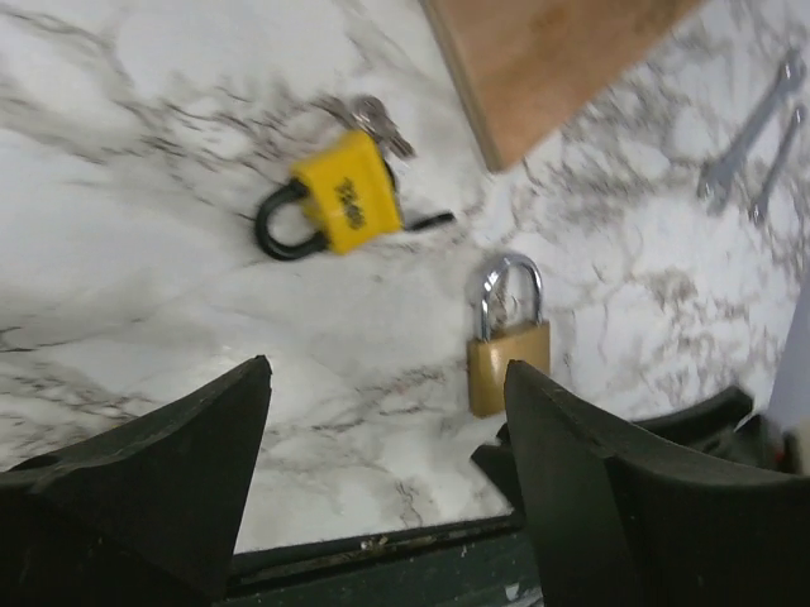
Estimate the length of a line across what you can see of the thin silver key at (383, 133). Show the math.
Real size ≈ 3.7 cm
Opposite edges: (359, 97), (401, 159)
Size in pixels = √((401 − 359)² + (159 − 97)²) = 75 px
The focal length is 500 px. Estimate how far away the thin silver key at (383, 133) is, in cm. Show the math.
Depth = focal length × real size / size in pixels = 500 × 3.7 / 75 = 24.7 cm
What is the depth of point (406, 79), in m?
0.252
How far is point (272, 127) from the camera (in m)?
0.218
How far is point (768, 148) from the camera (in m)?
0.520
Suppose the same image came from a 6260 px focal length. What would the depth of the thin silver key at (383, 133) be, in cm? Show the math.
Depth = focal length × real size / size in pixels = 6260 × 3.7 / 75 = 308.8 cm
